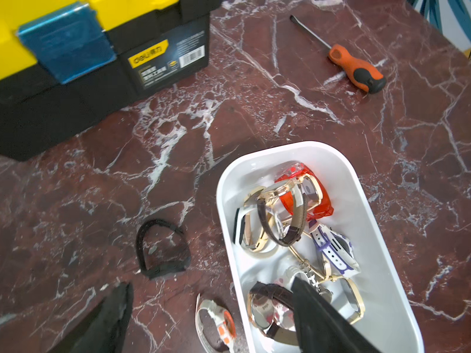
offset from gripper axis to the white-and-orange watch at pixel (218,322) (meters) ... right: 0.008, down: 0.149
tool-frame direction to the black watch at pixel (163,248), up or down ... down
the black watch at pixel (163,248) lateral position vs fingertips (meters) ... left: 0.066
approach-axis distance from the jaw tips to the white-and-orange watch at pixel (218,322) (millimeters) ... 67
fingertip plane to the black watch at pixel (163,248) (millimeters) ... 137
